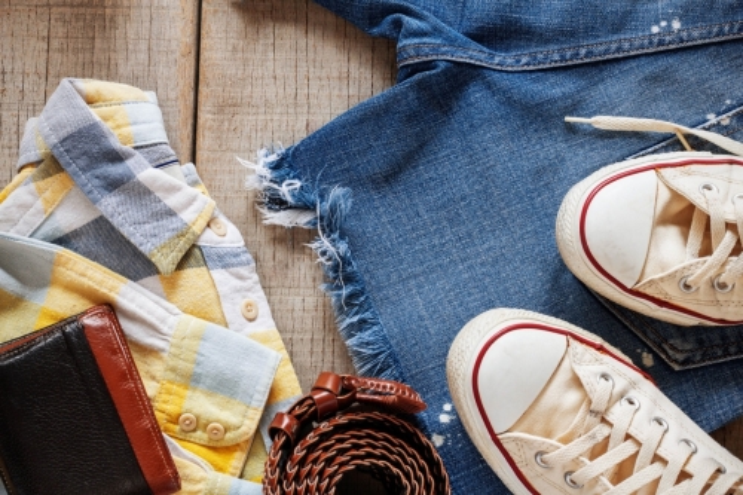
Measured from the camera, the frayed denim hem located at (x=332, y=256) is 28.9 inches away.
